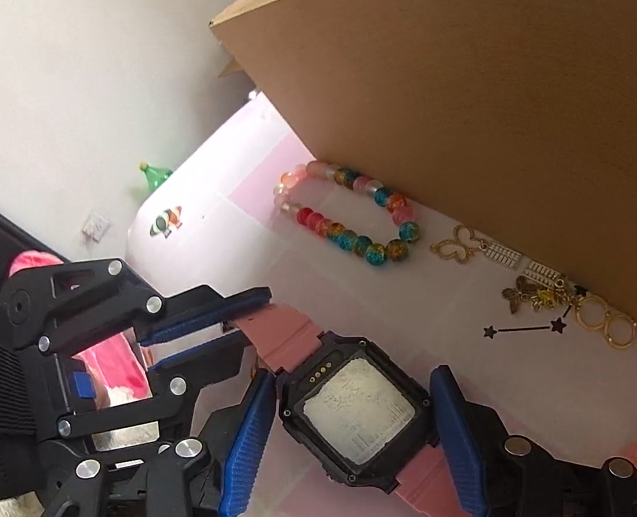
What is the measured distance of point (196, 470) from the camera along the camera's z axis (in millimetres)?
69

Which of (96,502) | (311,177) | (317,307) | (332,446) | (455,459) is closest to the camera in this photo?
(96,502)

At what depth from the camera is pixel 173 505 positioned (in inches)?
2.18

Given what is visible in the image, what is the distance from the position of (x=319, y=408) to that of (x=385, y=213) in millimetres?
106

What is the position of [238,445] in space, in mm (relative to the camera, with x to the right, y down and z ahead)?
(-21, 46, 81)

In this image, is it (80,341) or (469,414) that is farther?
(80,341)

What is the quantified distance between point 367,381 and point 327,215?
10.8cm

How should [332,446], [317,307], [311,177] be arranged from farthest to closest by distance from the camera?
[311,177] → [317,307] → [332,446]

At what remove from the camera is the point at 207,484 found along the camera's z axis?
67 mm

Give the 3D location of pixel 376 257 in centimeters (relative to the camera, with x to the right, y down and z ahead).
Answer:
(2.7, 0.0, 16.8)

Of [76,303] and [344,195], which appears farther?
[344,195]

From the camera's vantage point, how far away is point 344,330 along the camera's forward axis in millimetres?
162

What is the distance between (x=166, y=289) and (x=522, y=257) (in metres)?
0.222

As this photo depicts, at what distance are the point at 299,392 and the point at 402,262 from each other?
0.262 feet

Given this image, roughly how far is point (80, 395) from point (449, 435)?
14.0 centimetres

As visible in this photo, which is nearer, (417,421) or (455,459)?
(455,459)

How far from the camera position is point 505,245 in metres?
0.141

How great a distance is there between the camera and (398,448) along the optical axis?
0.100 m

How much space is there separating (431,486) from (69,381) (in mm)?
140

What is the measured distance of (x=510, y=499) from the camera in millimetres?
56

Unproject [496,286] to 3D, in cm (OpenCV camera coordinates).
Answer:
(7.3, 1.1, 13.6)

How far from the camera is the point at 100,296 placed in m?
0.135

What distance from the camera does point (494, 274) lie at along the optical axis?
139mm
